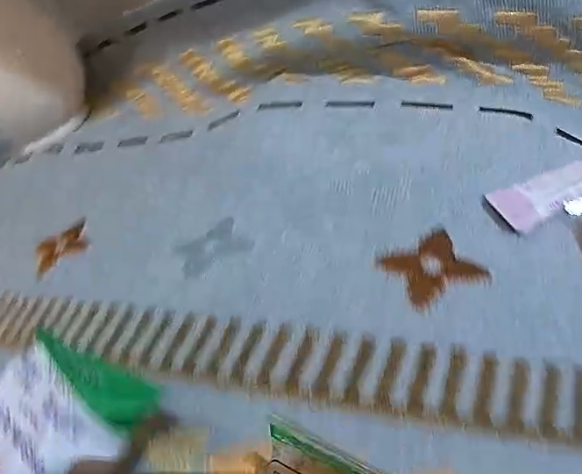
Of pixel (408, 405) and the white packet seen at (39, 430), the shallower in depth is the white packet seen at (39, 430).
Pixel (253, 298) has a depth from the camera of 21 centimetres.
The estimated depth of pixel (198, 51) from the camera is 37 centimetres.
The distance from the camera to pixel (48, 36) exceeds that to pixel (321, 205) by 13 centimetres.
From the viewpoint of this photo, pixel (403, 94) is 27 centimetres away.
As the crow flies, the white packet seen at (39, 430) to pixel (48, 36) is 34 centimetres.
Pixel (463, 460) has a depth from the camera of 14 centimetres.
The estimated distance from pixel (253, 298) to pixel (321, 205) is 5 centimetres.
